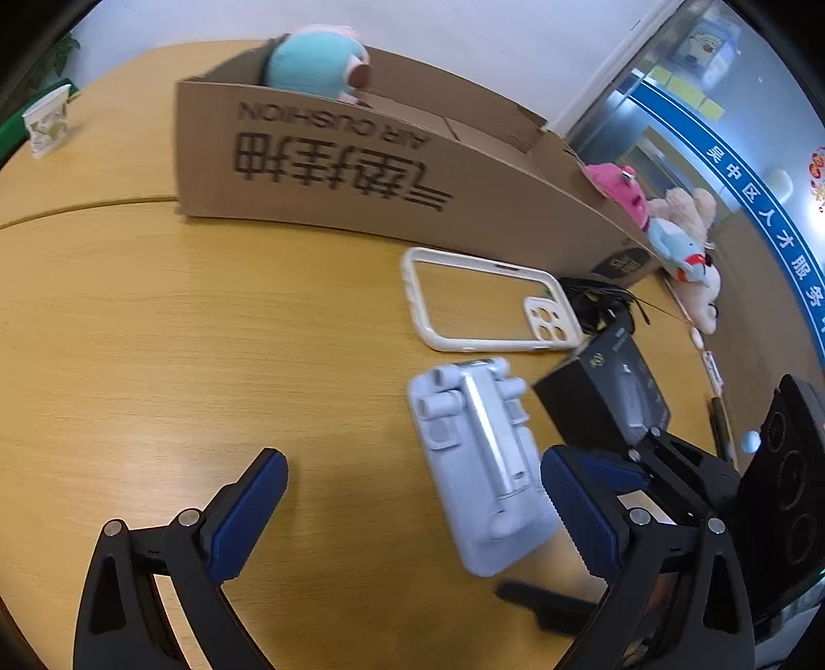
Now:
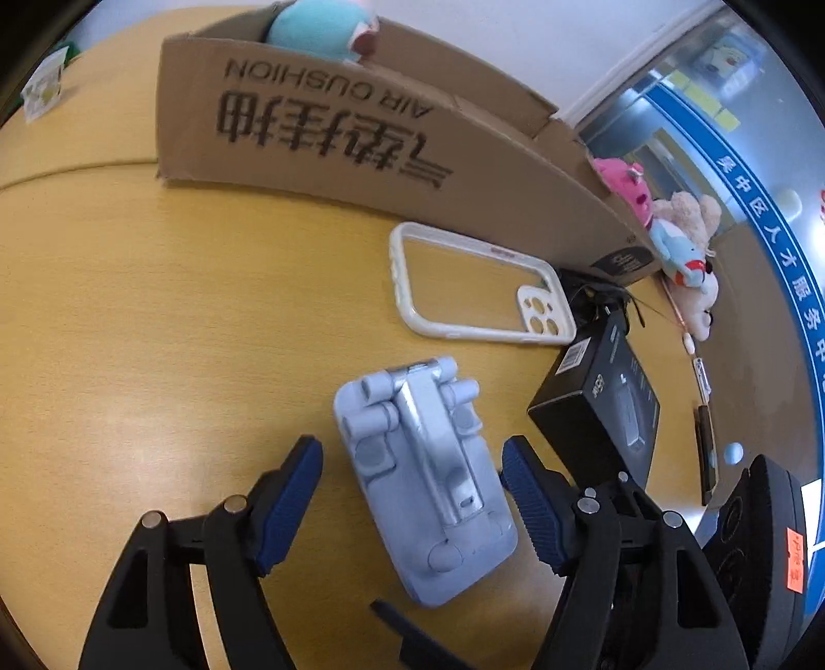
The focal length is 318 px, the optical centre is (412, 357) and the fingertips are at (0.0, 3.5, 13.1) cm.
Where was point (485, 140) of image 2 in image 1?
[482, 164]
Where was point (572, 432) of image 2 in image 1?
[588, 431]
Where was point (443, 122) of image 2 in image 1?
[441, 152]
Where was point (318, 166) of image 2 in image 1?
[329, 198]
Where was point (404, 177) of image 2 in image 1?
[409, 204]
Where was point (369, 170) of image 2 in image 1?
[377, 200]
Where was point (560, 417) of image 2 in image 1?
[575, 416]
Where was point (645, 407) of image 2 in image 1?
[653, 405]
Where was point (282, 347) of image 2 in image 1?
[309, 366]
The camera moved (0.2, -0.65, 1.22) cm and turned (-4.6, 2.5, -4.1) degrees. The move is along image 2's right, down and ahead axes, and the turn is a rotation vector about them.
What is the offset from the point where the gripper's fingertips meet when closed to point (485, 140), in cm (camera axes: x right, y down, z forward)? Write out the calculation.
Same point in image 1: (482, 164)
Lens distortion: too large to triangulate
Depth: about 13.3 cm
Right of the camera: about 3.8 cm
Down from the camera: about -11.2 cm
Offset = (right, down, depth) - fingertips = (3.8, -11.2, 13.3) - (0.0, 3.5, 13.1) = (3.8, -14.7, 0.2) cm
Between the fingers? no
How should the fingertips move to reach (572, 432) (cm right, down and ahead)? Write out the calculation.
Same point in image 1: (588, 431)
Lens distortion: too large to triangulate
Depth: about 17.5 cm
Right of the camera: about 9.9 cm
Down from the camera: about 4.7 cm
Offset = (right, down, depth) - fingertips = (9.9, 4.7, 17.5) - (0.0, 3.5, 13.1) = (9.9, 1.2, 4.4) cm
Between the fingers? no
